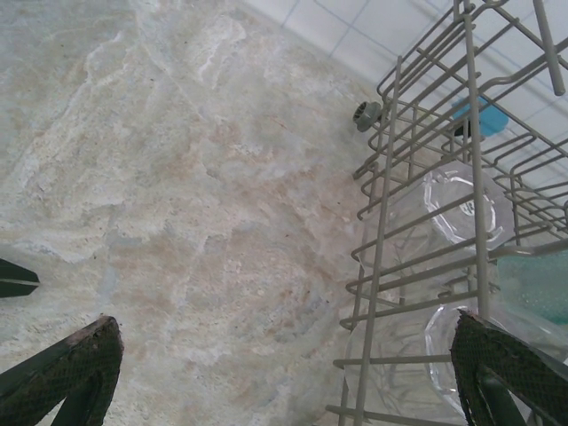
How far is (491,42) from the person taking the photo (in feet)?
1.29

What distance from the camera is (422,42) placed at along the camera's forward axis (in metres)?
0.42

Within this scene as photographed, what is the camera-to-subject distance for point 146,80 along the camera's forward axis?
31.5cm

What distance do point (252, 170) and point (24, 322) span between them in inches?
8.04

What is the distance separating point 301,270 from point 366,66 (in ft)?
1.07

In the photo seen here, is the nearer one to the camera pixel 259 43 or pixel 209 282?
pixel 209 282

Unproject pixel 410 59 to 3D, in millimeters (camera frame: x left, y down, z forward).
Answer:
(-170, -206, 459)

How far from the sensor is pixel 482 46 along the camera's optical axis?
1.393 ft

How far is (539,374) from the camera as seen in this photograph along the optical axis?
6.5 cm

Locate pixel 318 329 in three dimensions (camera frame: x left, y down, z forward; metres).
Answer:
(-0.030, 0.097, 0.292)

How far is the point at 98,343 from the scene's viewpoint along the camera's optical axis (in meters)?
0.08

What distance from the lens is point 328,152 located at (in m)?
0.38

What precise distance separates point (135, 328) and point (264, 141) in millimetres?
205

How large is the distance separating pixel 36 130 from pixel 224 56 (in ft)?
0.65

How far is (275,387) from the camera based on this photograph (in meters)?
0.26

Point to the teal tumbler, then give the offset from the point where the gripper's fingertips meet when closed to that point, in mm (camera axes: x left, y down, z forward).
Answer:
[537, 284], offset (-226, 29, 211)

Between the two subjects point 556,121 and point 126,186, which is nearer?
point 126,186

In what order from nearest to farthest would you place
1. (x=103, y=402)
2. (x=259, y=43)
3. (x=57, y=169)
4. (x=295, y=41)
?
1. (x=103, y=402)
2. (x=57, y=169)
3. (x=259, y=43)
4. (x=295, y=41)
